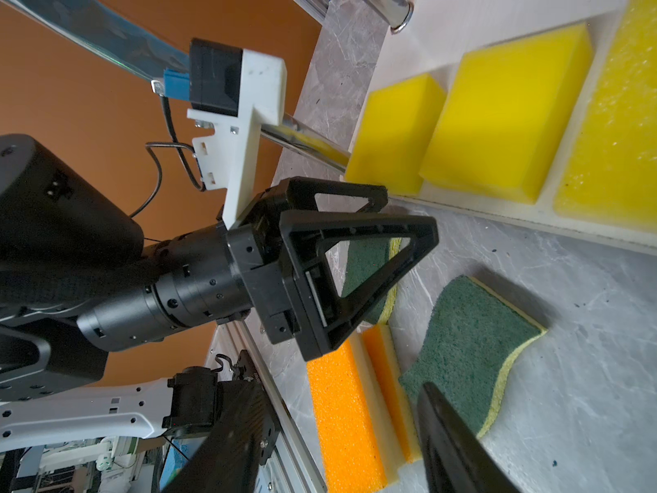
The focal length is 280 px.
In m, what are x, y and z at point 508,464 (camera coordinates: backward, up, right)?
(-0.195, -0.147, 0.130)

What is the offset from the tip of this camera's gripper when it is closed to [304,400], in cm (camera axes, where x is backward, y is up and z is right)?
(-30.6, -15.6, -3.7)

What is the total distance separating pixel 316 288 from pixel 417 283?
191mm

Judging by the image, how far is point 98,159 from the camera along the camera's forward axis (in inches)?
22.69

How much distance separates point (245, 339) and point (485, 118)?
22.95 inches

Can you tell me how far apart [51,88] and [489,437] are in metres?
0.804

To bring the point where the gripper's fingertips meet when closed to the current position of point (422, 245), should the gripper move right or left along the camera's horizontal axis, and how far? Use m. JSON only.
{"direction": "right", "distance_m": 0.045}

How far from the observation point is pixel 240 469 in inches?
3.08

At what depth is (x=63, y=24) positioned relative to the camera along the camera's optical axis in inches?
6.85

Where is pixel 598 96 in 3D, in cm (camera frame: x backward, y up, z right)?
(-12.3, 6.7, 13.0)

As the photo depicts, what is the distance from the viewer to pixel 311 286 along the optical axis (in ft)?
0.410

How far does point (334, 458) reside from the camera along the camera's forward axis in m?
0.249

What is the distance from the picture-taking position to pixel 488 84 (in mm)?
165

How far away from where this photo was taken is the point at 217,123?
0.150 m

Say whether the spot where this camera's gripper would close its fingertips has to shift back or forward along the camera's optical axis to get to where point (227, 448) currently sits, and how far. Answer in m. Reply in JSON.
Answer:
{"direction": "back", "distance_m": 0.026}

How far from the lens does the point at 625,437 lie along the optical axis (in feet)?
0.502

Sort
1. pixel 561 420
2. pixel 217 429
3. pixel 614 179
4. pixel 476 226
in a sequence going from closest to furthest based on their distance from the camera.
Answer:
1. pixel 217 429
2. pixel 614 179
3. pixel 561 420
4. pixel 476 226

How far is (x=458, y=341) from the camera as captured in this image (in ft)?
0.714

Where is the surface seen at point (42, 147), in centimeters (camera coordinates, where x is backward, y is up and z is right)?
(-11.9, 3.8, -11.7)

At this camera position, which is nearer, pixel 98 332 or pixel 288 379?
pixel 98 332

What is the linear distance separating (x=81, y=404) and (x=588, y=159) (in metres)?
0.525

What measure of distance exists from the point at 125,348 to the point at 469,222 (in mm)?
279

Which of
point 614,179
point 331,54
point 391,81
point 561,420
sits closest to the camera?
point 614,179

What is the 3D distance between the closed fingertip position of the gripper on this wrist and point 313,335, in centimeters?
3.9

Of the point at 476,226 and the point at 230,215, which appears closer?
the point at 230,215

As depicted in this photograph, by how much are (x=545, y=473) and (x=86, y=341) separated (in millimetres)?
304

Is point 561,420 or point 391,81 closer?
point 561,420
